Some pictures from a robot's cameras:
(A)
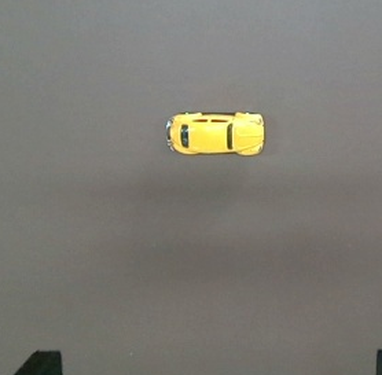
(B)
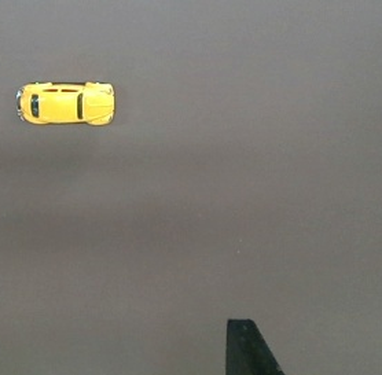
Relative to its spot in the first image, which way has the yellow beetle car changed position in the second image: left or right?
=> Left
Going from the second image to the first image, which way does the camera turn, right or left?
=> Left
